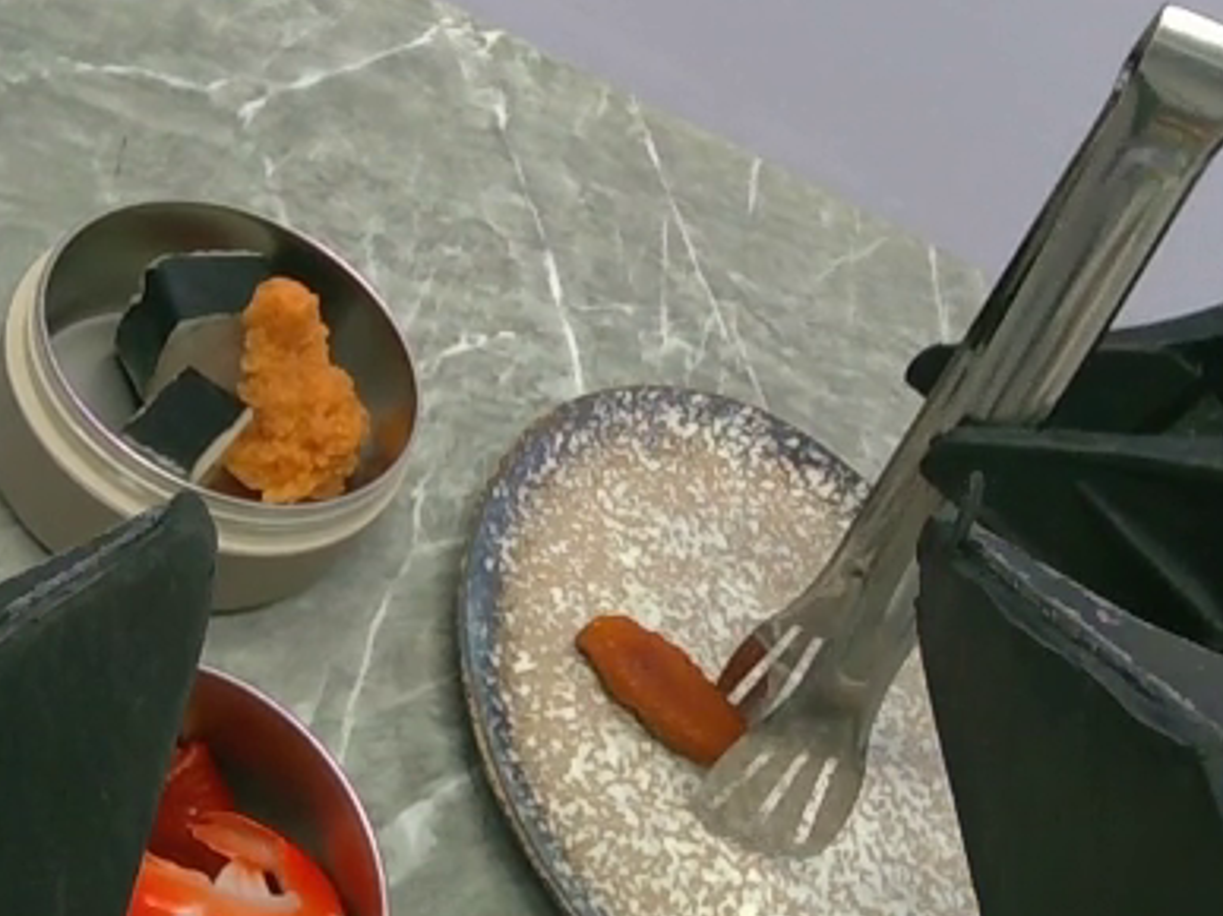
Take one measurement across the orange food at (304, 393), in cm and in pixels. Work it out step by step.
Real span ≈ 3.4 cm
Opposite edges: (241, 385), (357, 400)
Span in the image = √((357 - 241)² + (400 - 385)²) = 117 px
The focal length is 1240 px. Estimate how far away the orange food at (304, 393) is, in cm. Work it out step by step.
Distance from the camera = focal length × real span / span in the image = 1240 × 3.4 / 117 = 36.0 cm
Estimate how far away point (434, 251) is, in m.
0.509
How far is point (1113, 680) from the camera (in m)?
0.093
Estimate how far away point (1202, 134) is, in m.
0.252
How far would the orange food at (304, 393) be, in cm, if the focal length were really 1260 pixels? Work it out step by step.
Distance from the camera = focal length × real span / span in the image = 1260 × 3.4 / 117 = 36.6 cm
